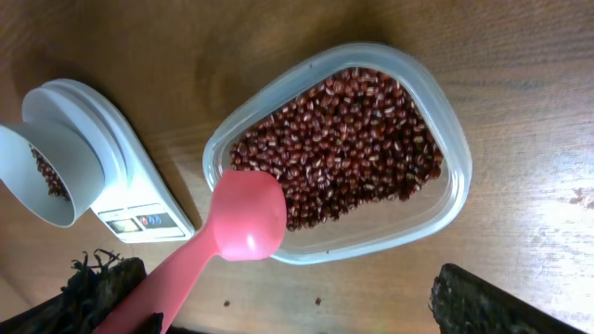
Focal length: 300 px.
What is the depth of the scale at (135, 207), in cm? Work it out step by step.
Real size ≈ 22.2 cm
Opposite edges: (46, 82), (166, 240)
Size in the image = sqrt((166 - 46)^2 + (240 - 82)^2) = 198 px
Depth = focal length * real size / size in the image = 300 * 22.2 / 198 = 33.6 cm
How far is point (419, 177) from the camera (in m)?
0.189
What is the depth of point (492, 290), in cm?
7.2
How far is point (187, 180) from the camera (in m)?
0.342
